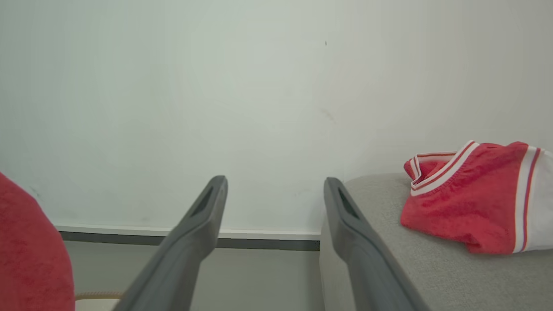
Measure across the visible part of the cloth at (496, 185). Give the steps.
Physical span: about 12.4 cm
Endpoints: (495, 253), (498, 145)
Apparent span = sqrt((498 - 495)^2 + (253 - 145)^2) = 108 px
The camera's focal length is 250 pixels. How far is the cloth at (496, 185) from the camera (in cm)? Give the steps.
Depth = focal length * physical span / apparent span = 250 * 12.4 / 108 = 28.7 cm
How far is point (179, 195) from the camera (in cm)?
72.5
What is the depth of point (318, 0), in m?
0.505
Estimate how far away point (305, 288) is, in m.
0.659
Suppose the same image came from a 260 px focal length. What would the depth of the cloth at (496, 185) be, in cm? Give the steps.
Depth = focal length * physical span / apparent span = 260 * 12.4 / 108 = 29.9 cm
